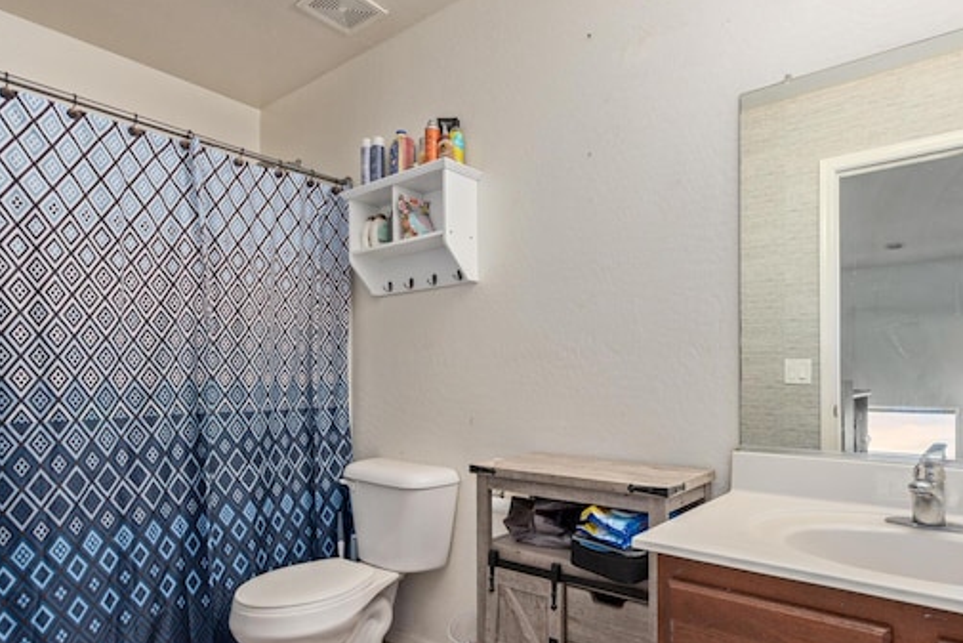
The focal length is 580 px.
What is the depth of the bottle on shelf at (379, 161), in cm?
224.6
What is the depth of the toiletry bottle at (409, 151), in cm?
215.6
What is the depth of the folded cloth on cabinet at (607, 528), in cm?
141.0
